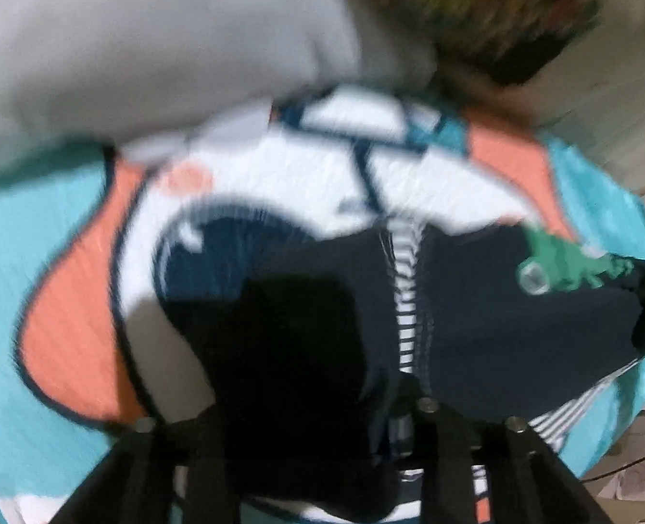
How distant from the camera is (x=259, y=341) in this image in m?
0.117

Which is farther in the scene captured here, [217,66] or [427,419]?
[217,66]

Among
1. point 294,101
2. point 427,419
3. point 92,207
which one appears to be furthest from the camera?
point 294,101

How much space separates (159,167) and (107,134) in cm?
4.3

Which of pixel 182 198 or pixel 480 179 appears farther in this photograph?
pixel 480 179

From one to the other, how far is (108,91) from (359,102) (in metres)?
0.163

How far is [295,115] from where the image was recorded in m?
0.179

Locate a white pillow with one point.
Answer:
[140, 44]

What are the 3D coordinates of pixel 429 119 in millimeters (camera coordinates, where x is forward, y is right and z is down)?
(200, 82, -111)

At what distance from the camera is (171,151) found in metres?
0.155

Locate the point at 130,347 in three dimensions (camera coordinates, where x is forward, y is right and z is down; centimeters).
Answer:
(11.9, -9.5, 4.1)

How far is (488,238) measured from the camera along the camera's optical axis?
0.175 meters

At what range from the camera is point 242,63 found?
125 mm

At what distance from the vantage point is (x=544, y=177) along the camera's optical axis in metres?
0.220

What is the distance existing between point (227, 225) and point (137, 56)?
0.330ft

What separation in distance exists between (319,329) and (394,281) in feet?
0.158

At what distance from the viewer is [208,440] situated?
0.214ft

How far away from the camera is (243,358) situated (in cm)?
11.3

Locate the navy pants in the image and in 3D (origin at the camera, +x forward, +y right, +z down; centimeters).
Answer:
(476, 323), at (14.3, 8.4, 3.3)
